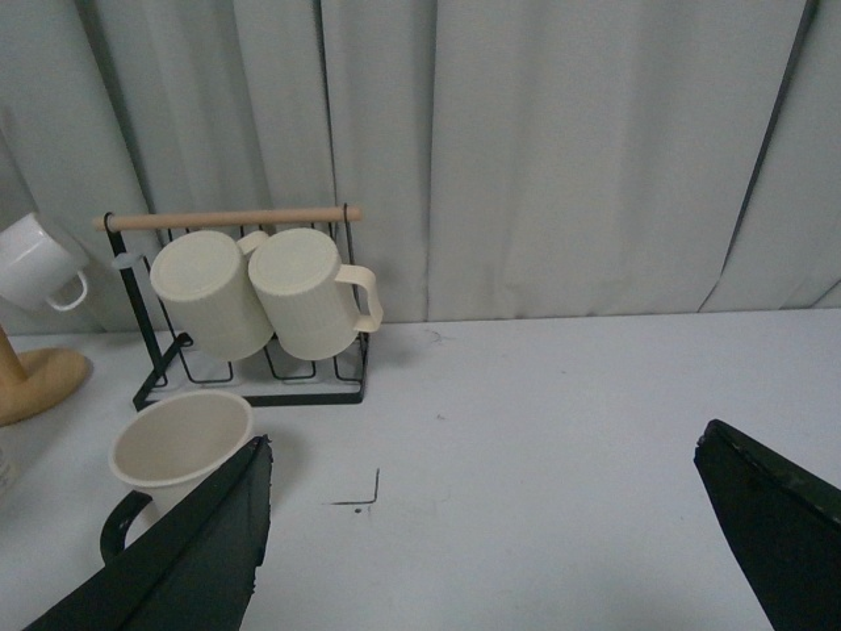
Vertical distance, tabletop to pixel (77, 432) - 0 mm
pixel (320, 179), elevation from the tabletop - 190 mm
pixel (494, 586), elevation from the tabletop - 0 mm
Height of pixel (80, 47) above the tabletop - 310 mm
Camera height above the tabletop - 331 mm
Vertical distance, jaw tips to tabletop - 260 mm
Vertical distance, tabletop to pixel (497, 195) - 165 mm
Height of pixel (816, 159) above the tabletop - 197 mm
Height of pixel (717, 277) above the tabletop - 58 mm
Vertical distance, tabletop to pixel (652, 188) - 168 mm
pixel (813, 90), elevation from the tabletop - 260 mm
